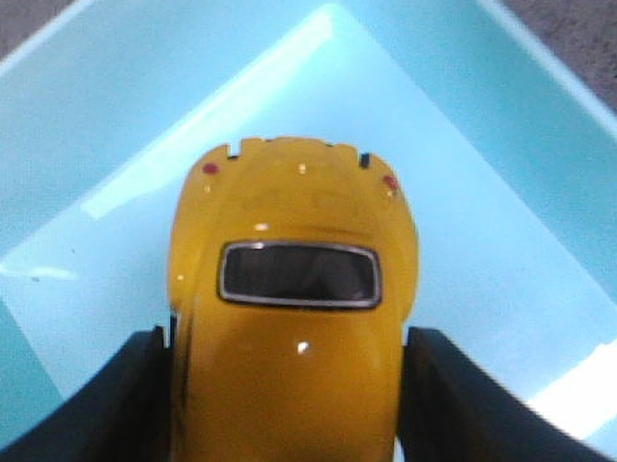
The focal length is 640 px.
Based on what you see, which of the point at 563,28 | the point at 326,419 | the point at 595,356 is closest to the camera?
the point at 326,419

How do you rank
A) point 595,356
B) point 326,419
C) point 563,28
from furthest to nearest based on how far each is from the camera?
point 563,28 > point 595,356 > point 326,419

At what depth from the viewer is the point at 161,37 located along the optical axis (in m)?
0.250

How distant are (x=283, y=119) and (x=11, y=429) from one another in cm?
17.7

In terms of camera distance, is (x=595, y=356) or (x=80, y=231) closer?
(x=595, y=356)

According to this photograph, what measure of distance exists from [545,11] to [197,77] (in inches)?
6.28

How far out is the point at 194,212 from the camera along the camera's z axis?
11.3cm

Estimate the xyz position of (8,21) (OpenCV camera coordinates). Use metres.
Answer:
(-0.159, -0.111, 0.337)

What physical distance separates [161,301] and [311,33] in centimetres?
14.7

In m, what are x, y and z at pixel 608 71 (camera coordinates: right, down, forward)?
(0.130, -0.069, 0.285)

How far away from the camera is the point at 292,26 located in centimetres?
30.5

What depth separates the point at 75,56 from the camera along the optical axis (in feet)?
0.749

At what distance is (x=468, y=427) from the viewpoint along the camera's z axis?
8.8 centimetres

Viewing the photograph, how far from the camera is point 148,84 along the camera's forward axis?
269 millimetres

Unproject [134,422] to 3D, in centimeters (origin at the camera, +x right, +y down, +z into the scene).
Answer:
(-2.6, 2.8, 9.5)

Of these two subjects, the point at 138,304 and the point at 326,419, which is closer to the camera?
the point at 326,419

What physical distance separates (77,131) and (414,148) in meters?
0.147

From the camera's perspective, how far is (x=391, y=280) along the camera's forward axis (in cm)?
11.0

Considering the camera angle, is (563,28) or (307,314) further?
(563,28)

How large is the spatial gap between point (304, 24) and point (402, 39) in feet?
0.203

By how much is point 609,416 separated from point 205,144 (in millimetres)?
211

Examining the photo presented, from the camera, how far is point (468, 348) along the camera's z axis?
0.907 ft

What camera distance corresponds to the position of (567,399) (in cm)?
26.7
